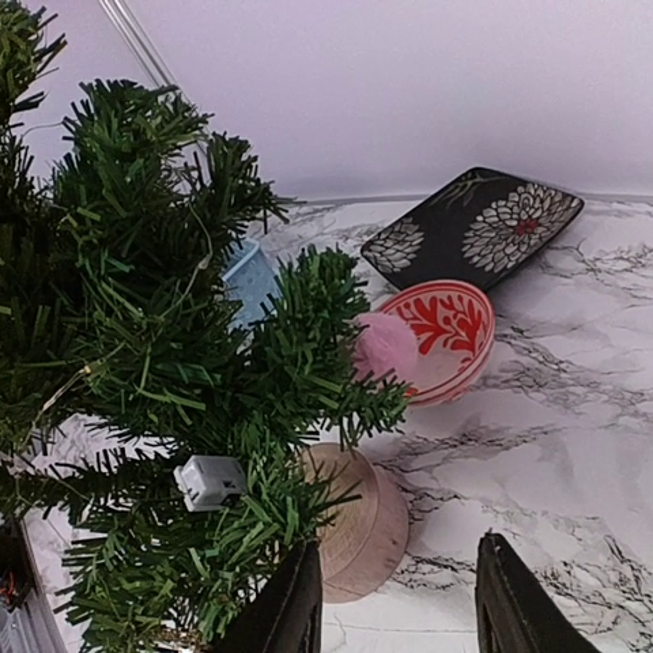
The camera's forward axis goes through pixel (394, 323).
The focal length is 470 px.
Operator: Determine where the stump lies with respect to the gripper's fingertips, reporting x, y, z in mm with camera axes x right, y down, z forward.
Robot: (-20, 68, 176)
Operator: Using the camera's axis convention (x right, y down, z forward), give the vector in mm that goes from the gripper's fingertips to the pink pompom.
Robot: (-7, -38, 186)
